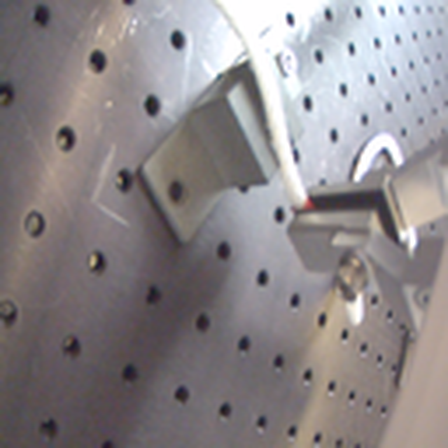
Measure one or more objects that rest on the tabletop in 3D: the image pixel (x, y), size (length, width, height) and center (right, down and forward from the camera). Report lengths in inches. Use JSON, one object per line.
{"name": "gray metal bracket", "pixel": [222, 145], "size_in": [2.1, 1.2, 1.2], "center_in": [-0.1, -0.8, 5.5]}

